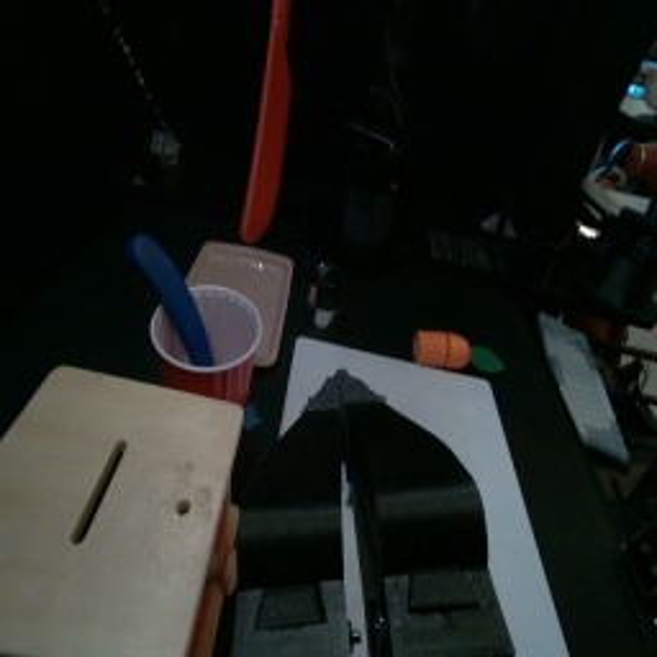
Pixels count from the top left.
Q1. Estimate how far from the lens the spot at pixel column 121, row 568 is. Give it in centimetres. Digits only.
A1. 21.8

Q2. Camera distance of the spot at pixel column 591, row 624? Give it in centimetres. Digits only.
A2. 37.3

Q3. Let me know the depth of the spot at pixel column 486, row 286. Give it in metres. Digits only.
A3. 0.781

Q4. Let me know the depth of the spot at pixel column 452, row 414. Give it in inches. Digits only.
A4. 20.7

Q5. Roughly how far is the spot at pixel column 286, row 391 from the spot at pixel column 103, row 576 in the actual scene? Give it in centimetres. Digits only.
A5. 29.5

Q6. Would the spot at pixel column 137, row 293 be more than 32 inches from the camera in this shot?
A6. no

